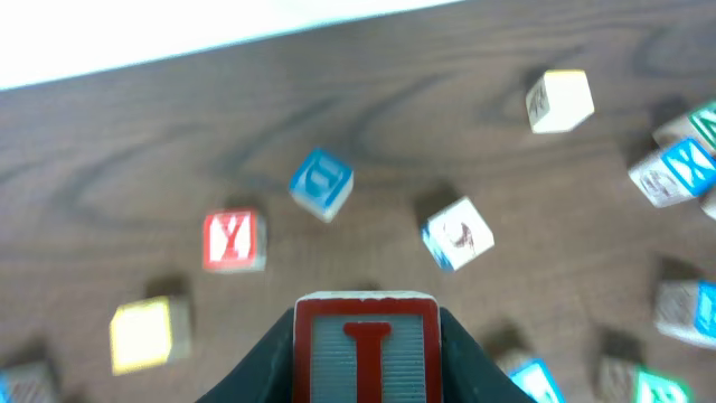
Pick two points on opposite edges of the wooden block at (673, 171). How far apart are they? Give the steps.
Physical size: about 3.5 cm
Edges: (664, 150), (686, 199)
Size in the image = sqrt((686 - 664)^2 + (199 - 150)^2) = 54 px
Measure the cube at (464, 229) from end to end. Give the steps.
Physical size: about 3.8 cm
Edges: (431, 251), (483, 218)
Size in the image = sqrt((483 - 431)^2 + (251 - 218)^2) = 62 px
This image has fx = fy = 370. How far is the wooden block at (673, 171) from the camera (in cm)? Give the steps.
Distance from the camera = focal length * physical size / size in the image = 370 * 3.5 / 54 = 24.0 cm
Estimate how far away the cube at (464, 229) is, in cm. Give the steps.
Distance from the camera = focal length * physical size / size in the image = 370 * 3.8 / 62 = 22.7 cm
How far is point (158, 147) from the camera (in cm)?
26.0
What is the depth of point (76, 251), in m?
0.24
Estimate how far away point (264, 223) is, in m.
0.24
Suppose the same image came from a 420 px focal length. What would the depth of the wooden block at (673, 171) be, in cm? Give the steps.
Distance from the camera = focal length * physical size / size in the image = 420 * 3.5 / 54 = 27.2 cm
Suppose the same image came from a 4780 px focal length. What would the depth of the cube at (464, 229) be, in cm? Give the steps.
Distance from the camera = focal length * physical size / size in the image = 4780 * 3.8 / 62 = 293.0 cm
